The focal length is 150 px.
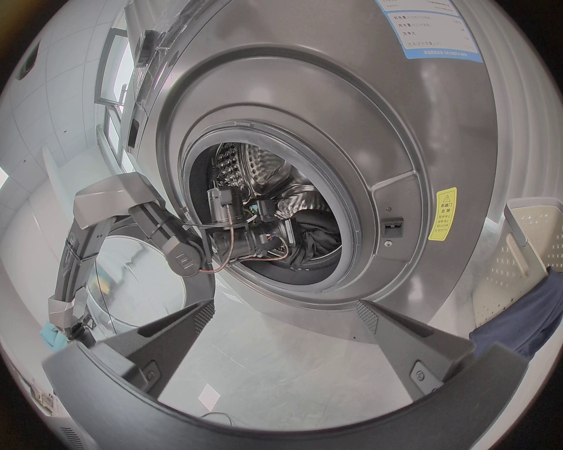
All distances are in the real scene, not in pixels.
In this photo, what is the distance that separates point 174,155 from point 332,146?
0.820 feet

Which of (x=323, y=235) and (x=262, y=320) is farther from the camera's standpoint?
(x=262, y=320)

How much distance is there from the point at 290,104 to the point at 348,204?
102 millimetres

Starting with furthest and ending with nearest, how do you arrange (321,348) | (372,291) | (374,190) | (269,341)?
(269,341) → (321,348) → (372,291) → (374,190)

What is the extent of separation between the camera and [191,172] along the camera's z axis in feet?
0.709

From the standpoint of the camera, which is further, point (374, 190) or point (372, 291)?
point (372, 291)

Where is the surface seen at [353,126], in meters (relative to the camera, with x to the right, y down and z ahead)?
(0.053, -0.073, 0.095)

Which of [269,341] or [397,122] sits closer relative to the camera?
[397,122]

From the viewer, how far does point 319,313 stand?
32.2 centimetres

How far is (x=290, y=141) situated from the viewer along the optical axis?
0.411ft

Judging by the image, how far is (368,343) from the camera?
14.12 inches

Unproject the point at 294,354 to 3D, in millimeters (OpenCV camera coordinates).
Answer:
(43, 449, 427)

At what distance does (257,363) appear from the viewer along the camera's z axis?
17.06 inches

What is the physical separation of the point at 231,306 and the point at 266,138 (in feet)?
2.640

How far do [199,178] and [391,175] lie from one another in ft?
0.937

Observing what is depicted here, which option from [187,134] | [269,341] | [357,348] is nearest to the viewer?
[187,134]

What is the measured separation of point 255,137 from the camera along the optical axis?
13.3 centimetres

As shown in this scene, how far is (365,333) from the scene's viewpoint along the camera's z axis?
31.1 cm

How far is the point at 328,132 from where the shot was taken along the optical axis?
0.108 m

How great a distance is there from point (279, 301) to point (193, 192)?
328 millimetres

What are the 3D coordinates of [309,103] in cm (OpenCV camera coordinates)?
(2.1, -9.4, 9.8)

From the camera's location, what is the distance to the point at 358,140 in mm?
100

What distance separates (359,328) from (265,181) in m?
0.542
